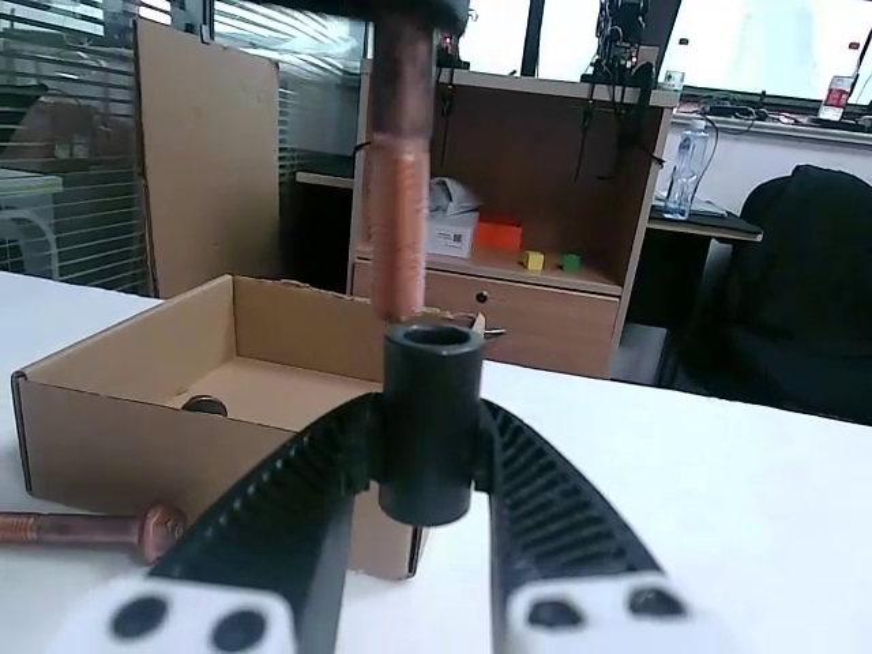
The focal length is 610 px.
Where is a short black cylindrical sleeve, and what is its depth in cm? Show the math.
Location: (432, 409)
Endpoints: (423, 526), (438, 318)
Apparent size = sqrt((438 - 423)^2 + (526 - 318)^2) = 209 px
True size: about 4.2 cm
Depth = focal length * true size / apparent size = 610 * 4.2 / 209 = 12.3 cm
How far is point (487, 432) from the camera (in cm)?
12.0
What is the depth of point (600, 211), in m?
1.37
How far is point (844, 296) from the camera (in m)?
1.70
